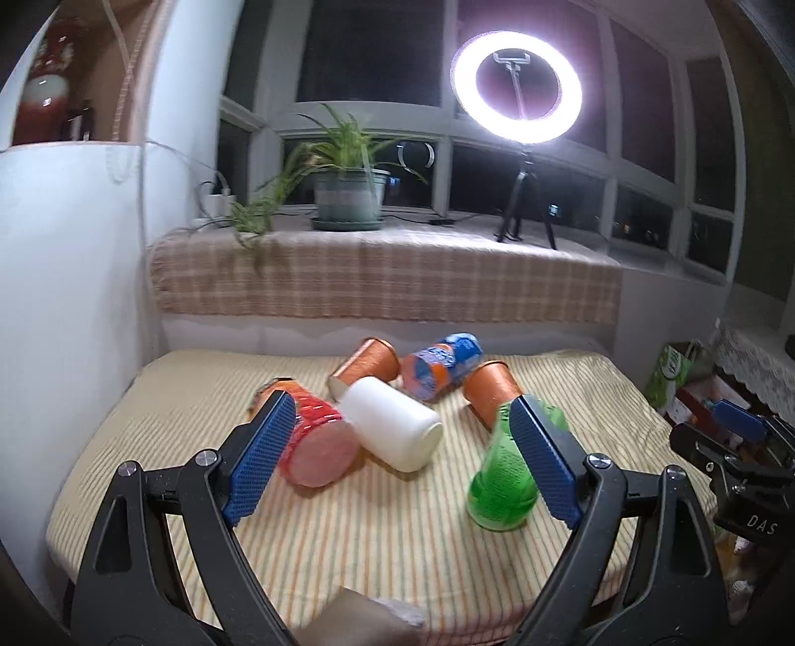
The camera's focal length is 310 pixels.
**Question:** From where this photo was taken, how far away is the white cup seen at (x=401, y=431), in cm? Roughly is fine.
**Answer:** 27 cm

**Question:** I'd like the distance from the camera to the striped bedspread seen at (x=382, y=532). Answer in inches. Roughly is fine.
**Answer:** 9 in

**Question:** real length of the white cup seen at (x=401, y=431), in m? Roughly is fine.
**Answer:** 0.11 m

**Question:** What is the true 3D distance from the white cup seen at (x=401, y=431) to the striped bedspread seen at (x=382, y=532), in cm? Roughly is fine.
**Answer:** 10 cm

